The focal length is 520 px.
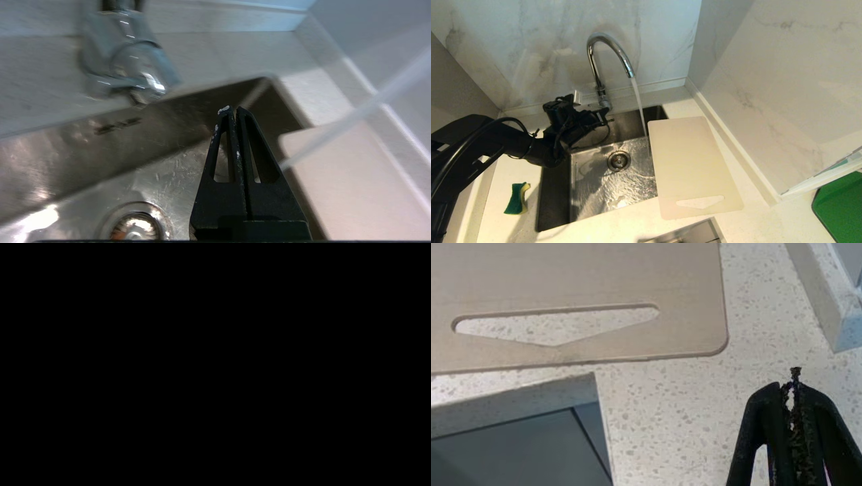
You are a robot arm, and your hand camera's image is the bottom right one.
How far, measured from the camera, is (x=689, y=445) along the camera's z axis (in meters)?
0.319

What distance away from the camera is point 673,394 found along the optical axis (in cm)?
34.4

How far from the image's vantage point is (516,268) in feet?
1.377

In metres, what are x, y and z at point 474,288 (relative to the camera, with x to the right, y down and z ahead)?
(-0.122, -0.054, 0.411)

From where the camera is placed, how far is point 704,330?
1.209ft

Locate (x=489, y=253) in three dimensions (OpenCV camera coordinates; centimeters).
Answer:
(-11.6, -8.3, 43.0)

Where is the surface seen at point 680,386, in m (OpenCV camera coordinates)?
(0.023, 0.014, 0.347)

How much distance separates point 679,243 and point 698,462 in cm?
18.6

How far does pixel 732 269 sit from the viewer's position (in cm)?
40.3

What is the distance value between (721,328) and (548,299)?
12.8 cm

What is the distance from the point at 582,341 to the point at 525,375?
4.4 centimetres

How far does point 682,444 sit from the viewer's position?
320 millimetres

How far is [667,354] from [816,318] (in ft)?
0.370

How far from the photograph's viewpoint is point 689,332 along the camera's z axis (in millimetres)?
370

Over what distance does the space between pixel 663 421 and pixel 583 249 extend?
0.166 m

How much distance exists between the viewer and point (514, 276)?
415mm

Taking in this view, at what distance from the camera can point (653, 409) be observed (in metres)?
0.338
